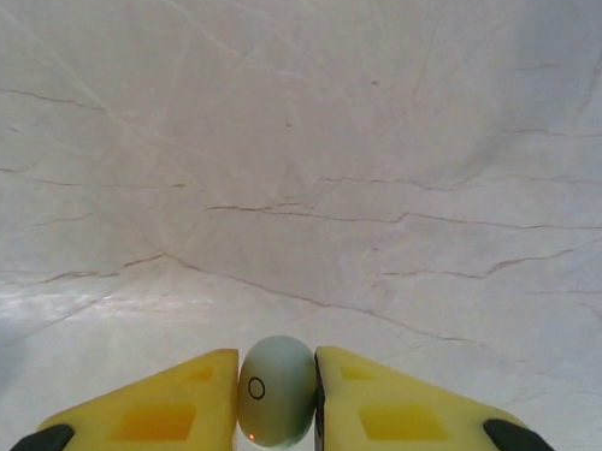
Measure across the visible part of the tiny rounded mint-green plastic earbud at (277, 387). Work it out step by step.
True size ≈ 1.9 cm
Opposite edges: (277, 336), (277, 446)
Size in pixels = 446 - 336 = 110 px
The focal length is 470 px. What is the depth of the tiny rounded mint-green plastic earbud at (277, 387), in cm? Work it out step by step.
Distance = focal length * true size / size in pixels = 470 * 1.9 / 110 = 8.1 cm
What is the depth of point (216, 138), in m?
0.107
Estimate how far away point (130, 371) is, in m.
0.121
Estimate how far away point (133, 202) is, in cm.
10.8
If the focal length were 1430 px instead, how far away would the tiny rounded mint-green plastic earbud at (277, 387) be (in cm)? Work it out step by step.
Distance = focal length * true size / size in pixels = 1430 * 1.9 / 110 = 24.7 cm
